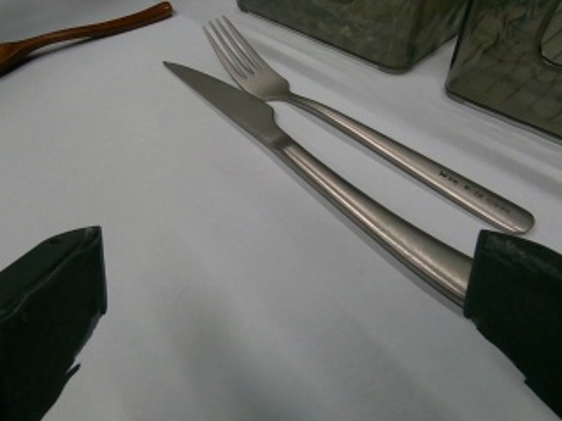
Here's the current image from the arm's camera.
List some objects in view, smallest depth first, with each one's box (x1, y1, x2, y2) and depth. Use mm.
1. silver metal knife: [165, 63, 471, 305], 135 mm
2. silver metal fork: [204, 18, 534, 233], 235 mm

